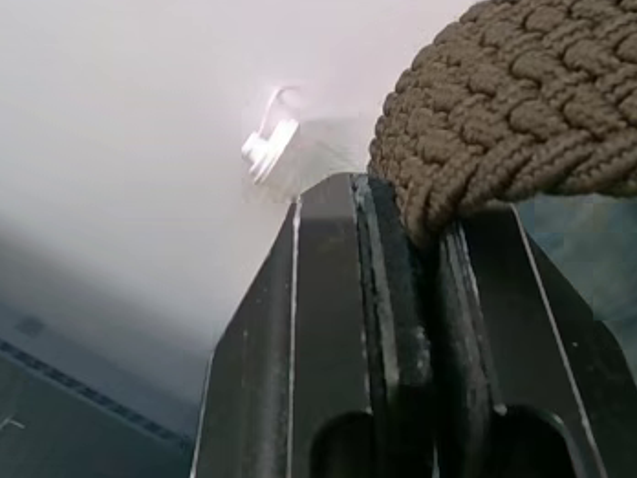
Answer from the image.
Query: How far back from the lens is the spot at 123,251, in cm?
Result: It's about 96.9 centimetres away.
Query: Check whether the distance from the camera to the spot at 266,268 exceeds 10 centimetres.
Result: no
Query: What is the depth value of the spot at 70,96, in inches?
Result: Roughly 33.2 inches.
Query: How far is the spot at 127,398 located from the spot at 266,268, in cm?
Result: 99.9 centimetres
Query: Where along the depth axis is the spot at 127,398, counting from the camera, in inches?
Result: 39.9 inches, roughly.
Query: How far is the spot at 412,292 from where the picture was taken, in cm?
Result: About 6.7 centimetres.
